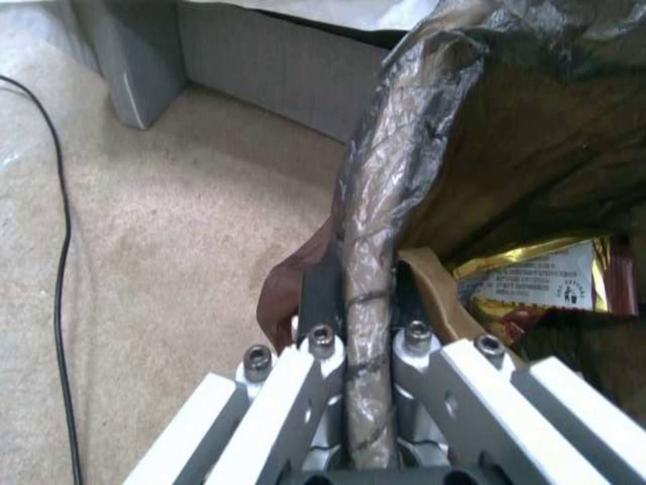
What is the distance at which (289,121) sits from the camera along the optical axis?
2.267 feet

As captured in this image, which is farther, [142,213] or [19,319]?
[142,213]

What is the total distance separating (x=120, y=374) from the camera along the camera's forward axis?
0.402 metres

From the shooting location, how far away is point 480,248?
208 millimetres

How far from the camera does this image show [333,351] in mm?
100

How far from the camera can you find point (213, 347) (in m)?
0.433

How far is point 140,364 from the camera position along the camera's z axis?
41.0cm

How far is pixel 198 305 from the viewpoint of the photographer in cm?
45.8

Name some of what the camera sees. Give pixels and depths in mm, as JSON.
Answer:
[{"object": "gold-and-red snack wrapper", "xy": [537, 284], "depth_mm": 190}]

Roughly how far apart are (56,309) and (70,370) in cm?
5.9

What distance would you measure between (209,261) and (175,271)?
0.048 meters

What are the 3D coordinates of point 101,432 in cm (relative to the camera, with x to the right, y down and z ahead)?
(-24.9, 15.8, 36.9)

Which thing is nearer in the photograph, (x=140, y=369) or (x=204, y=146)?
(x=140, y=369)

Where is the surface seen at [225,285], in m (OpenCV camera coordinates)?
(-0.140, 0.044, 0.481)

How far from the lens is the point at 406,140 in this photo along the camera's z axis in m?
0.112

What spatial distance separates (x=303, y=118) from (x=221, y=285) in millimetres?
306

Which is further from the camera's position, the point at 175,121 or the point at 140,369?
the point at 175,121

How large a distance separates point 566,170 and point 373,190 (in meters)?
0.123
